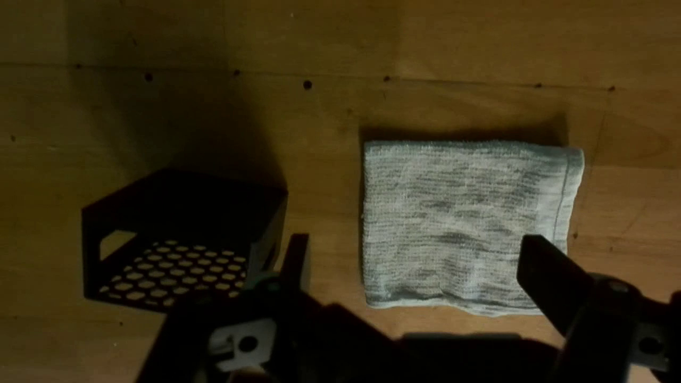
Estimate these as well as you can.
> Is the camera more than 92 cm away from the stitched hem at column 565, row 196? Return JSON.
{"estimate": false}
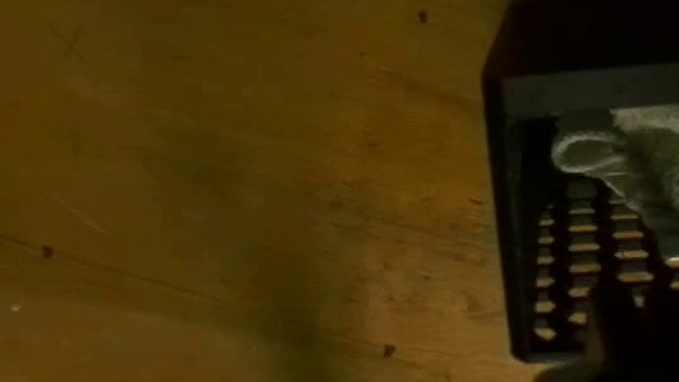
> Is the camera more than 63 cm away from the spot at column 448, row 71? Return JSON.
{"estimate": false}
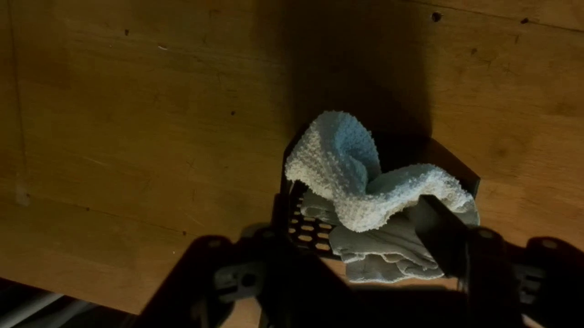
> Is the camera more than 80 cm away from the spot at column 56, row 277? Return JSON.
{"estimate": false}
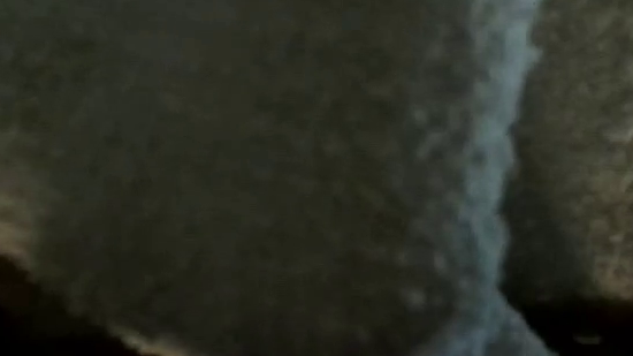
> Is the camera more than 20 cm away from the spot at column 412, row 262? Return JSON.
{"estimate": false}
